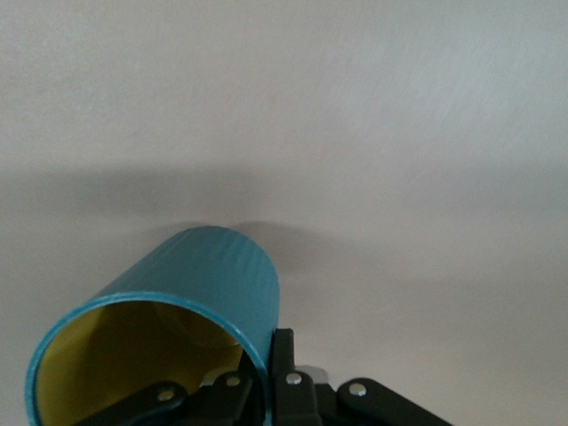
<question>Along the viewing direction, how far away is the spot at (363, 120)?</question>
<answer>0.222 m</answer>
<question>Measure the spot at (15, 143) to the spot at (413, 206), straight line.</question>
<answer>0.242 m</answer>
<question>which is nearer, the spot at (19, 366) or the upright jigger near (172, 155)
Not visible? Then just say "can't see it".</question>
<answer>can't see it</answer>
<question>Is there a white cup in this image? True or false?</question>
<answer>false</answer>
